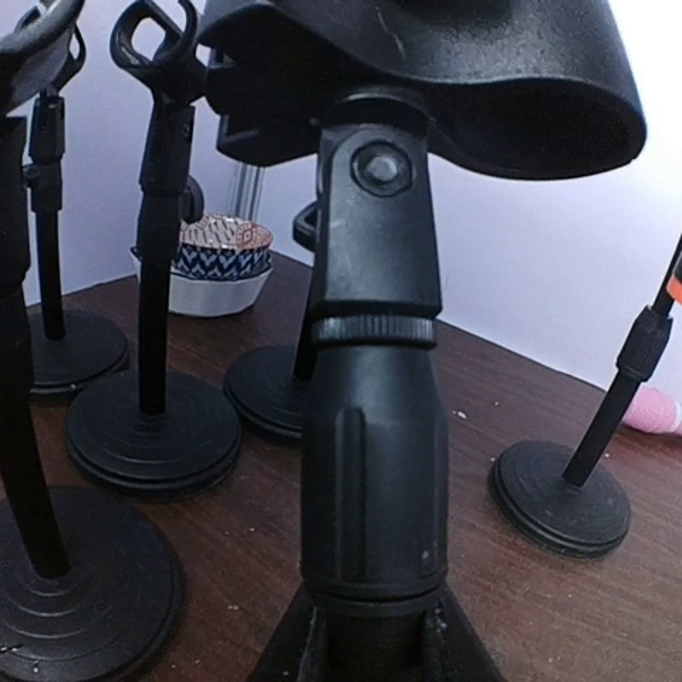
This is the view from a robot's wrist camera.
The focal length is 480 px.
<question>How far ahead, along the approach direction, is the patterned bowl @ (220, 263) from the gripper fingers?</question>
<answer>34.4 centimetres</answer>
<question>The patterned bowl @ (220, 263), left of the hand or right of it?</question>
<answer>Left</answer>
